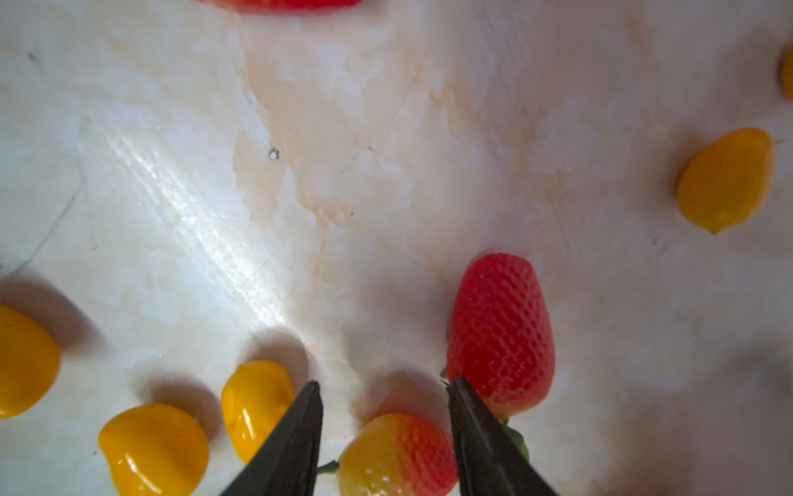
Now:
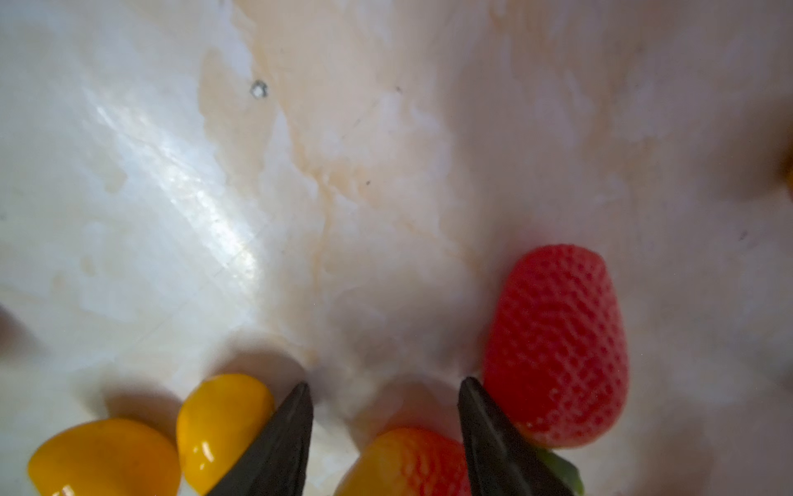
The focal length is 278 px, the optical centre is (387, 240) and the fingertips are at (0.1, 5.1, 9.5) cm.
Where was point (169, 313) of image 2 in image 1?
[205, 317]
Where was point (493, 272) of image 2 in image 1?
[452, 276]
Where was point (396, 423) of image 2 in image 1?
[387, 406]
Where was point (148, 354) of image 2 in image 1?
[187, 350]
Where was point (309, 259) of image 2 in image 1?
[310, 272]
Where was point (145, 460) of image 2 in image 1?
[183, 435]
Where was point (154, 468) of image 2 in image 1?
[190, 442]
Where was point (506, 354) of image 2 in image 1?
[460, 337]
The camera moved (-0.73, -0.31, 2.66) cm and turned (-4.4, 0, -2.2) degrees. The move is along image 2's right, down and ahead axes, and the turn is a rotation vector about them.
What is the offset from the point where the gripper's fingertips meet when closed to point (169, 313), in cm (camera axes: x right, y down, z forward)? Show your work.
Same point in image 1: (205, 317)
Lens distortion: small
Without the rotation = (205, 317) rotated by (4.4, 0, 2.2) degrees = (206, 288)
Parallax in x = 206 - 169 = 37 px
Pixels from centre = 206 - 387 = -181 px
Depth = (focal length * move right - pixels from centre * move ahead) / parallax = (278 * (-0.73) - (-181) * 2.66) / 37 = (-202.94 - (-481.46)) / 37 = 278.52 / 37 = 7.5 cm
Right of the camera = (x - centre x) * depth / focal length = (169 - 387) * 7.5 / 278 = -5.9 cm
Down from the camera = (y - centre y) * depth / focal length = (313 - 240) * 7.5 / 278 = 2.0 cm
Offset = (right, down, depth) - fingertips = (-5.9, 2.0, 7.5) - (0.1, 5.1, 9.5) = (-6.0, -3.1, -2.0) cm
Between the fingers? no
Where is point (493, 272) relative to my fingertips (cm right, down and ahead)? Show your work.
Same point in image 1: (452, 276)
Lens distortion: small
Without the rotation = (452, 276) rotated by (4.4, 0, 2.2) degrees = (451, 257)
Parallax in x = 451 - 493 = -42 px
Pixels from centre = 451 - 387 = 64 px
Depth = (focal length * move right - pixels from centre * move ahead) / parallax = (278 * (-0.73) - 64 * 2.66) / (-42) = (-202.94 - 170.24) / (-42) = -373.18 / (-42) = 8.9 cm
Right of the camera = (x - centre x) * depth / focal length = (493 - 387) * 8.9 / 278 = 3.4 cm
Down from the camera = (y - centre y) * depth / focal length = (272 - 240) * 8.9 / 278 = 1.0 cm
Offset = (right, down, depth) - fingertips = (3.4, 1.0, 8.9) - (0.1, 5.1, 9.5) = (3.3, -4.1, -0.6) cm
Between the fingers? no
